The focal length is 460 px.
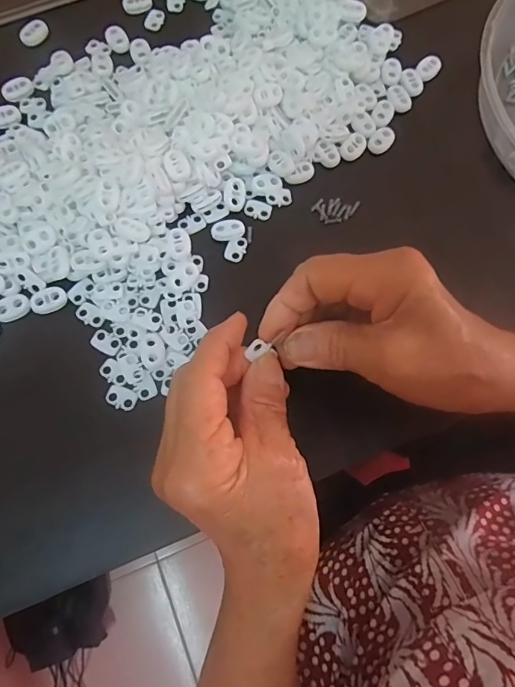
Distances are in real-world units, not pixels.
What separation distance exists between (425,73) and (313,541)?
1.136 ft

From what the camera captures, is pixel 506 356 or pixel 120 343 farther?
pixel 120 343

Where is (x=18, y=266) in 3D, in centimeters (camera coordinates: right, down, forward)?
(-15.2, -4.9, 28.9)

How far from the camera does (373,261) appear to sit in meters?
0.199

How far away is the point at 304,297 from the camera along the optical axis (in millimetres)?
220

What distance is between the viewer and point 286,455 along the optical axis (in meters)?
0.197

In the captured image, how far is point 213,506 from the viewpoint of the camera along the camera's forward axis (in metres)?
0.181

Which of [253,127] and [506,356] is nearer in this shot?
[506,356]

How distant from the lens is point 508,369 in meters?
0.201

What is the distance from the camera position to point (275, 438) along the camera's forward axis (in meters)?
0.201

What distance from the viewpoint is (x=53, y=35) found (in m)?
0.348

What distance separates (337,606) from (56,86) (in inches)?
16.97

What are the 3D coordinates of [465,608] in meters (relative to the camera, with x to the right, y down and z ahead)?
(0.112, 0.143, 0.246)

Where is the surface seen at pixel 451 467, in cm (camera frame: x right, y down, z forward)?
(22.2, 14.1, 52.1)

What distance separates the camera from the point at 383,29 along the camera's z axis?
356 mm

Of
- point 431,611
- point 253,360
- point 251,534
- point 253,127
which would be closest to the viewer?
point 251,534

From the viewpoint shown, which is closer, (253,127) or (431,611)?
(431,611)

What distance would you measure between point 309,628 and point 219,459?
0.232 meters

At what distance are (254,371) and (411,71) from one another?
0.280 m

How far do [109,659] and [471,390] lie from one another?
0.997m

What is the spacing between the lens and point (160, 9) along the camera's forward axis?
1.187 feet

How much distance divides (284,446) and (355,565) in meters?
0.191

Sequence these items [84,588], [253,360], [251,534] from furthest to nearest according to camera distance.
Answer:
[84,588] > [253,360] > [251,534]
